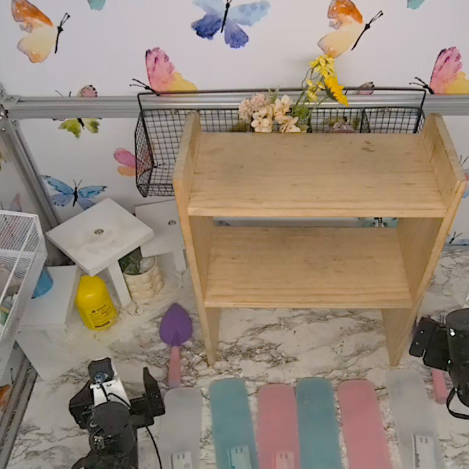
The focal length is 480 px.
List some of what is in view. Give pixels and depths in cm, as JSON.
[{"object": "small white stool", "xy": [97, 238], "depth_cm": 94.2}, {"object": "small potted plant", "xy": [142, 274], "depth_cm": 106.7}, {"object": "black wire basket", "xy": [155, 136], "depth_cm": 98.6}, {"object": "purple toy trowel", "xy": [176, 328], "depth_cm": 108.8}, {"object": "yellow bottle", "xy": [95, 303], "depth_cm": 99.4}]
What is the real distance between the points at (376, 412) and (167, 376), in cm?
42.7
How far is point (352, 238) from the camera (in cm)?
95.9
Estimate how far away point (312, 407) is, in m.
0.957
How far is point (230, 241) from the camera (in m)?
0.957
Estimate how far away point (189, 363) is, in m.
1.025
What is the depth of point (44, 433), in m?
0.929
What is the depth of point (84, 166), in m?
1.085
